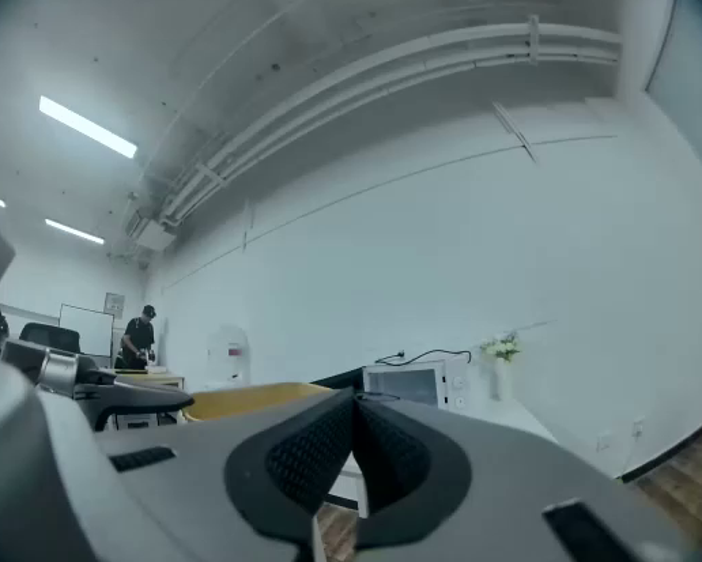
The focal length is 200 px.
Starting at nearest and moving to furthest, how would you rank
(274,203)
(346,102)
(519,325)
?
(519,325)
(346,102)
(274,203)

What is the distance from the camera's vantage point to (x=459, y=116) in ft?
4.482

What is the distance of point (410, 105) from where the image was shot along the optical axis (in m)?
1.631

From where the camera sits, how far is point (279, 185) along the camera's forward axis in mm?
2172

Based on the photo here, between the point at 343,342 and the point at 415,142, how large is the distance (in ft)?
5.538

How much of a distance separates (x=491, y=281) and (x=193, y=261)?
3.786m

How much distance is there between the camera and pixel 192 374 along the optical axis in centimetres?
221.2

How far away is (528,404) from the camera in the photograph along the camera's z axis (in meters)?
0.775

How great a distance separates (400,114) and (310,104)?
0.846 meters

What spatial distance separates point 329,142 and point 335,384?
2277 mm

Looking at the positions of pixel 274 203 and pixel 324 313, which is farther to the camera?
pixel 274 203

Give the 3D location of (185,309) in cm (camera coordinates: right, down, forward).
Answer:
(-252.6, 42.5, 263.7)

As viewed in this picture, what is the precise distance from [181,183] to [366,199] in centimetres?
304.6

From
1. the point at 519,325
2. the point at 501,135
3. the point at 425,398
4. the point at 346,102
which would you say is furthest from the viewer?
the point at 346,102

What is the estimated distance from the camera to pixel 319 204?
5.860 ft

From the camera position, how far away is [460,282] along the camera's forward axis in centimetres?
111.3

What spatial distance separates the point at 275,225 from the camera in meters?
2.008

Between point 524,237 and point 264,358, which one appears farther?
point 264,358

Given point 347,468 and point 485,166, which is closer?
point 347,468

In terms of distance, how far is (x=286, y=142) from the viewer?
168.1cm

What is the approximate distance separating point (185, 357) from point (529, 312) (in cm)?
377.8

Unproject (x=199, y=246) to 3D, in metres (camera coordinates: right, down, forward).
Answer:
(-2.439, -0.557, 2.863)

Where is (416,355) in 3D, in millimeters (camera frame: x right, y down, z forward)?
(385, 436, 1125)
